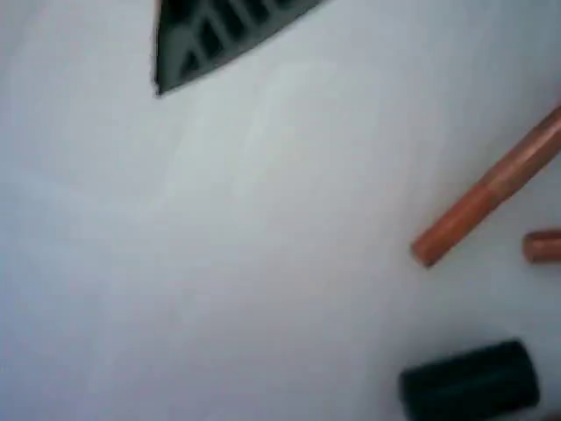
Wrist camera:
pixel 447,338 depth estimate (centimeters) ... 26.1
depth of pixel 292,35 (centimeters) ... 27.7
closer: pixel 108,399 or pixel 436,85 ... pixel 108,399
pixel 395,353 depth estimate (centimeters) ... 25.8
